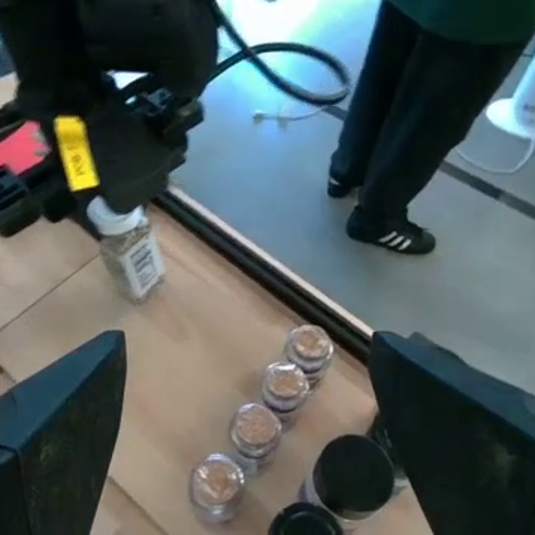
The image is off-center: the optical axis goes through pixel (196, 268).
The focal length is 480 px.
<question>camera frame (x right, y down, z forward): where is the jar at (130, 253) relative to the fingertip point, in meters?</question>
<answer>(-0.076, -0.032, 0.314)</answer>
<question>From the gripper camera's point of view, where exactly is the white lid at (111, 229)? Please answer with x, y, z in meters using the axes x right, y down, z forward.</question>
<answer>(-0.078, -0.032, 0.401)</answer>
